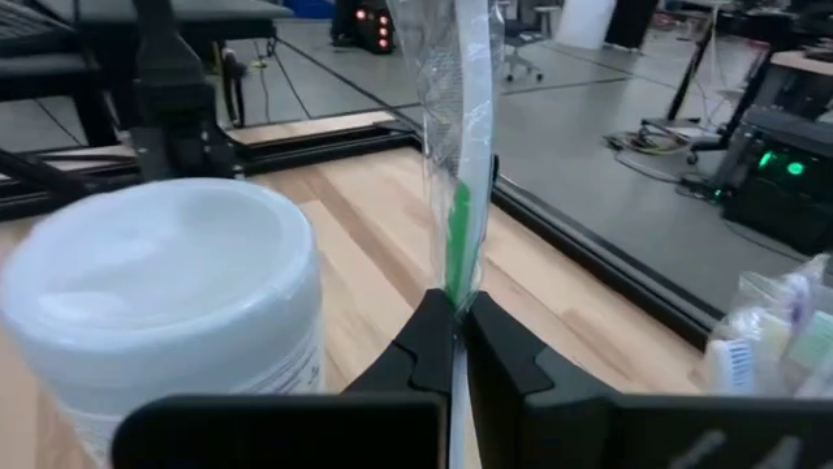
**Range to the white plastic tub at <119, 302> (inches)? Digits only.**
5.2

